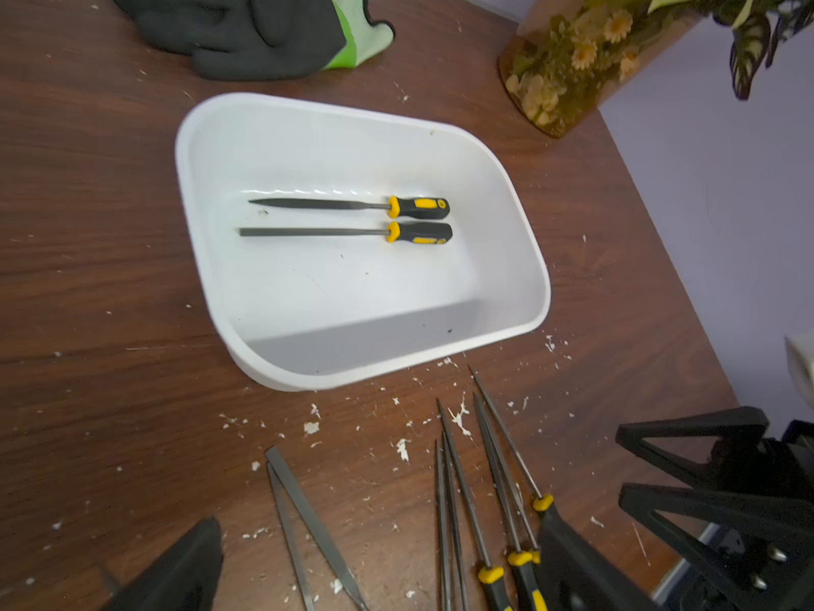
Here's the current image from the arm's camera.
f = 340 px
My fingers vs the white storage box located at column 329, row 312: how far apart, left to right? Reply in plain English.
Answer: The left-right offset of the white storage box with respect to the end effector is 0.034 metres to the left.
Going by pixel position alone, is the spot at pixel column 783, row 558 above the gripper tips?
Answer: No.
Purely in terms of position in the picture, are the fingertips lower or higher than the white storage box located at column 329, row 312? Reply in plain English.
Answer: The fingertips are lower in the picture.
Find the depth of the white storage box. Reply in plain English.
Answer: From the viewpoint of this photo, the white storage box is 0.249 metres away.
